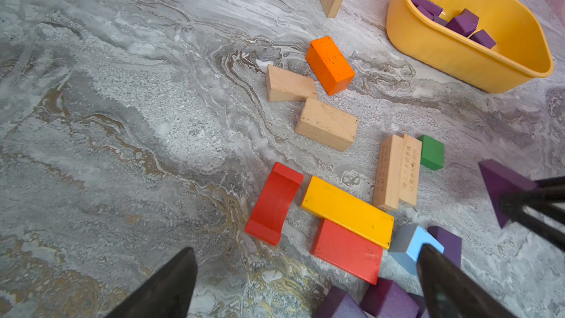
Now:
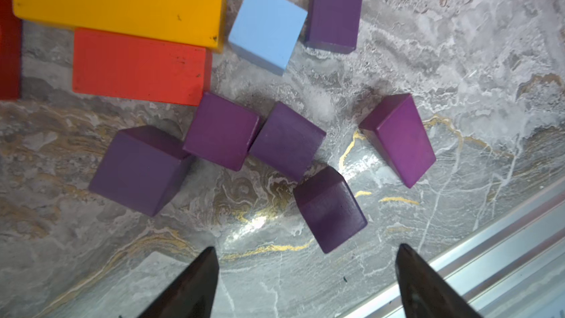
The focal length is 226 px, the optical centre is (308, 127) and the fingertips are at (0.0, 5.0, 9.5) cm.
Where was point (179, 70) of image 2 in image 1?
[368, 258]
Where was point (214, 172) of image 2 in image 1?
out of view
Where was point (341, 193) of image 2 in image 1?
out of view
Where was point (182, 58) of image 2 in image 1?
[371, 250]
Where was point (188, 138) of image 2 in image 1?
[380, 309]
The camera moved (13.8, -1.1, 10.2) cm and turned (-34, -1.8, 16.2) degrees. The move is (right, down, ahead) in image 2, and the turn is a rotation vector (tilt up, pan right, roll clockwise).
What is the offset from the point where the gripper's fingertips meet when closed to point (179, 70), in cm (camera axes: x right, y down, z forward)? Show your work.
Same point in image 1: (368, 258)
Lens distortion: small
Corrected for the turn = (368, 258) rotated by (34, 1.8, -16.2) degrees = (381, 94)
Disparity in x = 381 - 179 = 202 px
Pixels from centre = 381 - 308 = 73 px
Depth = (focal length * move right - pixels from centre * move ahead) / disparity = (226 * 13.8 - 73 * 10.2) / 202 = (3118.8 - 744.6) / 202 = 2374.2 / 202 = 11.8 cm
Right of the camera: about -6.7 cm
Down from the camera: about -2.8 cm
Offset = (right, down, depth) - fingertips = (-6.7, -2.8, 11.8) - (0.0, 5.0, 9.5) = (-6.7, -7.8, 2.3) cm
Between the fingers? no
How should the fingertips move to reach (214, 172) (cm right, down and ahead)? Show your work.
Same point in image 1: out of view, so can't triangulate
Estimated depth: about 13.9 cm
Right of the camera: about -5.8 cm
Down from the camera: about 2.6 cm
Offset = (right, down, depth) - fingertips = (-5.8, 2.6, 13.9) - (0.0, 5.0, 9.5) = (-5.8, -2.4, 4.4) cm
Between the fingers? no
